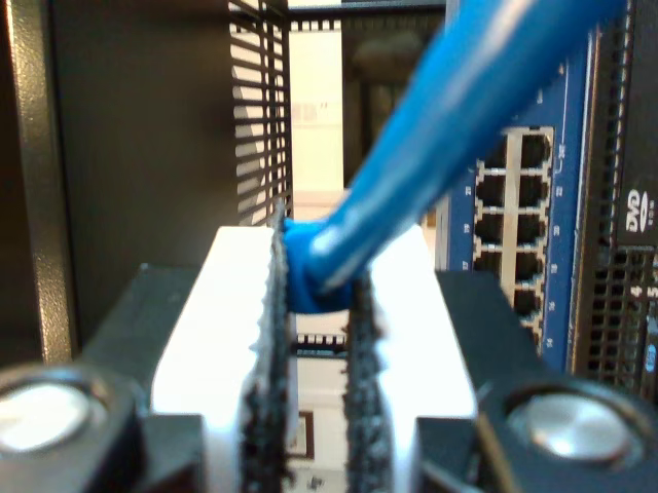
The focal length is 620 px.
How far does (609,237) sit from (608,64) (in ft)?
0.194

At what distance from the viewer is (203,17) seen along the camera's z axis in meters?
0.394

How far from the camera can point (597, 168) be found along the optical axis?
0.215 m

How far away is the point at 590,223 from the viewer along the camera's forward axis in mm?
222

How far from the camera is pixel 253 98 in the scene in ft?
1.651

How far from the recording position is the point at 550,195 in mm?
229

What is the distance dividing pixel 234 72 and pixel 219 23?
0.141 ft

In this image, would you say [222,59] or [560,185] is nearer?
[560,185]

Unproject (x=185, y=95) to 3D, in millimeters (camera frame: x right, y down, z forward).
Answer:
(-90, -89, 375)

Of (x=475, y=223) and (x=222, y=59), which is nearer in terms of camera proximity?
(x=475, y=223)

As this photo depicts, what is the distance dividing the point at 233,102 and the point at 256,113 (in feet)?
0.171

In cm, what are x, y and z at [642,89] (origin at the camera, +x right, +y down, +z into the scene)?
(10.0, -5.1, 20.6)

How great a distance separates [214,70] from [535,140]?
0.840ft

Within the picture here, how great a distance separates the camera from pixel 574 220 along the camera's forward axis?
0.748ft

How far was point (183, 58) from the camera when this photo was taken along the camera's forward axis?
36.9 cm

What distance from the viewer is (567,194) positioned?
227mm
